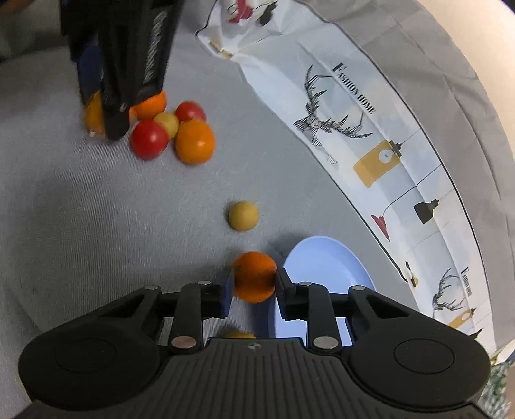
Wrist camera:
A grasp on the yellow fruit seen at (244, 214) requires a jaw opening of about 0.027 m.
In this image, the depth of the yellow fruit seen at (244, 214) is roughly 0.202 m.
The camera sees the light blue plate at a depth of 0.251 m.
